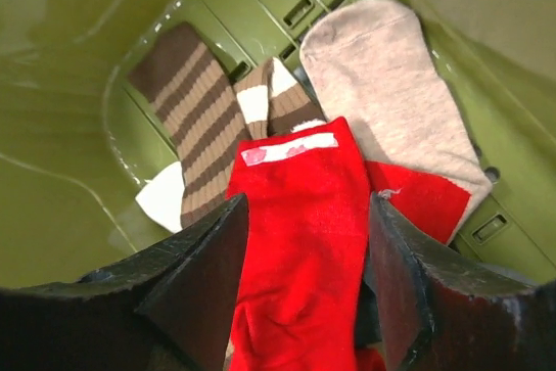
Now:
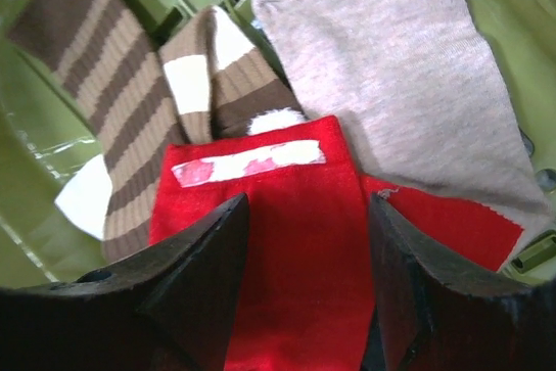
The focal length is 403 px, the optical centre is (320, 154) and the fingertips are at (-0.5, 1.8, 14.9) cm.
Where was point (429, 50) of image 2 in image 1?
[409, 86]
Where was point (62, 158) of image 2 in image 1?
[144, 168]
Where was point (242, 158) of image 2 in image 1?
[285, 147]
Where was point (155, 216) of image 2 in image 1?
[229, 186]
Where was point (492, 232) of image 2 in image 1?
[450, 195]
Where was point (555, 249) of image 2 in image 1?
[501, 225]
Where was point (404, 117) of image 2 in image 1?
[393, 124]
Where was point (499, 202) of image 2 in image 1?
[454, 178]
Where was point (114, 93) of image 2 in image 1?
[197, 114]
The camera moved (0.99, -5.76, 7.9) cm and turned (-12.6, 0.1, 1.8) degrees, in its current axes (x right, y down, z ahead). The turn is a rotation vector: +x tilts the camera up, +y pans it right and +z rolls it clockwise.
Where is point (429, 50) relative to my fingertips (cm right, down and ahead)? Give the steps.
In image 1: (409, 86)
Lens distortion: small
Corrected for the turn = (409, 86) rotated by (12.6, -0.1, -1.8) degrees = (410, -13)
Parallax in y = -13 - 50 = -63 px
Pixels from centre = -13 - 154 = -167 px
Depth = (focal length × move down - pixels from centre × move ahead) / parallax = (403 × (-5.76) - (-167) × 7.9) / (-63) = (-2321.28 - (-1319.3)) / (-63) = -1001.98 / (-63) = 15.9 cm
Right of the camera = (x - centre x) × depth / focal length = (429 - 320) × 15.9 / 403 = 4.3 cm
Down from the camera = (y - centre y) × depth / focal length = (50 - 154) × 15.9 / 403 = -4.1 cm
Offset = (right, down, depth) - fingertips = (4.3, -4.1, 15.9) - (-0.5, 1.8, 14.9) = (4.8, -5.9, 1.0) cm
If I closed now, would that point be between the fingertips? no
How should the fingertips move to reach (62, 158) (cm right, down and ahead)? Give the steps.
In image 1: (144, 168)
Lens distortion: small
Corrected for the turn = (144, 168) rotated by (12.6, -0.1, -1.8) degrees = (140, 84)
Parallax in x = 140 - 62 = 78 px
Pixels from centre = 140 - 320 = -180 px
Depth = (focal length × move right - pixels from centre × move ahead) / parallax = (403 × 0.99 - (-180) × 7.9) / 78 = (398.97 - (-1422)) / 78 = 1820.97 / 78 = 23.3 cm
Right of the camera ≈ -15.1 cm
Down from the camera ≈ 0.3 cm
Offset = (right, down, depth) - fingertips = (-15.1, 0.3, 23.3) - (-0.5, 1.8, 14.9) = (-14.6, -1.5, 8.4) cm
If I closed now, would that point be between the fingertips? no
